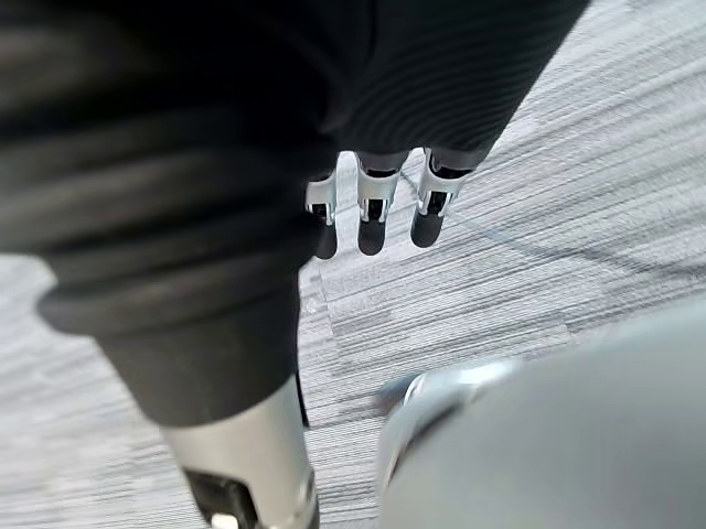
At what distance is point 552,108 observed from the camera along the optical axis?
0.55m

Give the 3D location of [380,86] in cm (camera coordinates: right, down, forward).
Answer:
(0.7, -4.0, 7.0)

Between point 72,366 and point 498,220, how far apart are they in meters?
1.04

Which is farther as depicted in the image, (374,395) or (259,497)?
(374,395)

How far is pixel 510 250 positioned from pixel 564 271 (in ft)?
0.27

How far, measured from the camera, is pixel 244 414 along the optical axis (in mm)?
64

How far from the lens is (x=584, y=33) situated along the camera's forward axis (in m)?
0.55

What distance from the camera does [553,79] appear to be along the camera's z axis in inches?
21.88

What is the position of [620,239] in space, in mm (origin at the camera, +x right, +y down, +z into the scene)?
(402, -55, 489)

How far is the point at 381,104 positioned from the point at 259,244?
1.78 inches

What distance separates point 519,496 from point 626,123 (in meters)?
0.61

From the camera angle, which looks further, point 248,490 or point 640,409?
point 640,409

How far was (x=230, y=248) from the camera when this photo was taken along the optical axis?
2.08 inches

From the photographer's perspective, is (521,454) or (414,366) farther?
(414,366)

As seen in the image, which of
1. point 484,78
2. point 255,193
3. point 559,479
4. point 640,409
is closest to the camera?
point 255,193

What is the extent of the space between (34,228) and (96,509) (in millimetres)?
1021

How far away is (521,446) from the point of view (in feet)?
0.46

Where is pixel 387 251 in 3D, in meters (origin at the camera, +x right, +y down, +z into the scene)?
(0.077, -0.046, 0.608)

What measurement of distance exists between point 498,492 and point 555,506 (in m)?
0.07

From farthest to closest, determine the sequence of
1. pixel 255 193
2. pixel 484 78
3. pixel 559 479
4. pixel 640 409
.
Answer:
pixel 640 409 → pixel 559 479 → pixel 484 78 → pixel 255 193

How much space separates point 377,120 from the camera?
0.08 metres

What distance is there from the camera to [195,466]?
64 mm

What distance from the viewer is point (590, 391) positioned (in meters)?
0.14
